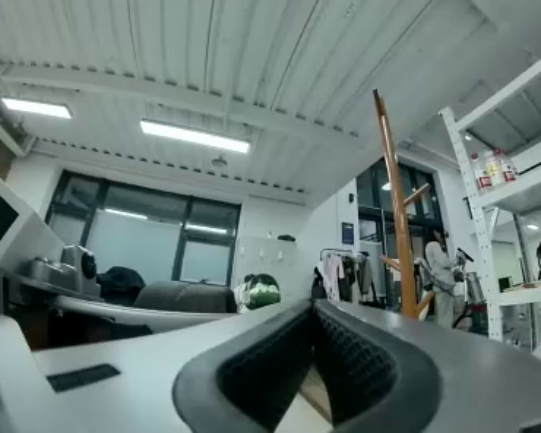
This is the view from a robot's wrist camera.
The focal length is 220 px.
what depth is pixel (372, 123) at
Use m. Pixel (372, 123) sits about 2.20 m away.
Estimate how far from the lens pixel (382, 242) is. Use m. Maybe 4.87 m.
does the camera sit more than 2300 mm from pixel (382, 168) yep
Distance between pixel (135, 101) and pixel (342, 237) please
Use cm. It comes to 404 cm.
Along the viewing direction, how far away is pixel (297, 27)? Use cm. 132 cm.
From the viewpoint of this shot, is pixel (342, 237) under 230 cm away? nope
